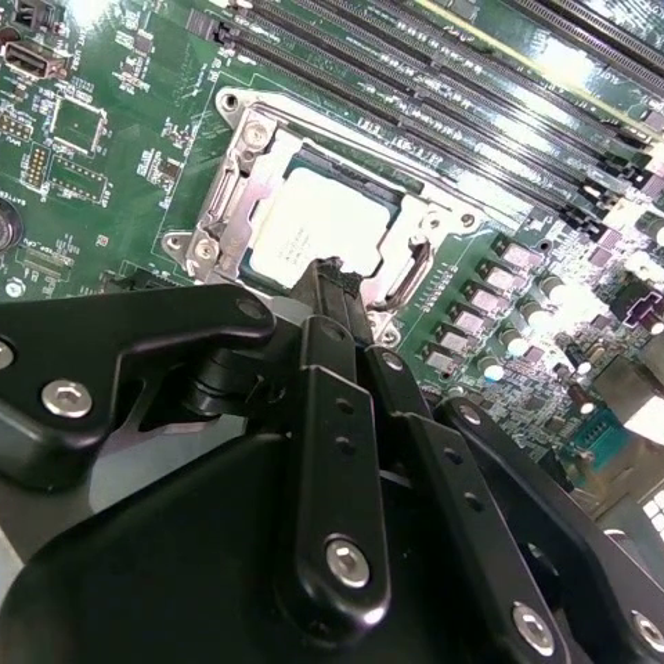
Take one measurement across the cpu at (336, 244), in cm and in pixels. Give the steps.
True size ~ 4.8 cm
Edges: (258, 211), (379, 262)
Size in the image = sqrt((379 - 258)**2 + (262 - 211)**2) = 131 px
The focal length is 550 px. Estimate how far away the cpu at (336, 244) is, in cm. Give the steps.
Depth = focal length * true size / size in the image = 550 * 4.8 / 131 = 20.2 cm
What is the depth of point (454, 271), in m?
0.211
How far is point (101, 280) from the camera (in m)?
0.216
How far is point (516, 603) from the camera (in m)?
0.067
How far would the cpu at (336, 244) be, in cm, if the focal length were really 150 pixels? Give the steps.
Depth = focal length * true size / size in the image = 150 * 4.8 / 131 = 5.5 cm
